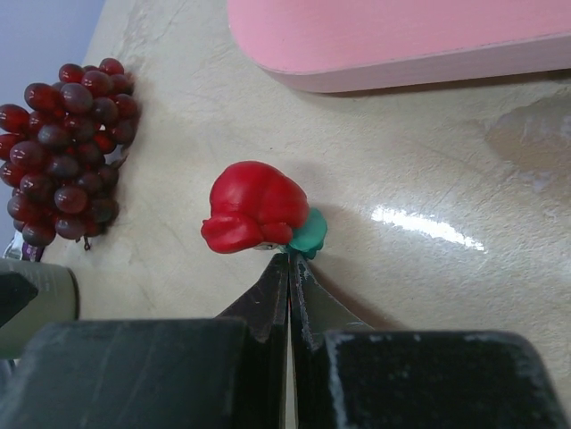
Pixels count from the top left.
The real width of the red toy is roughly 34 mm.
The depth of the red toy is 116 mm.
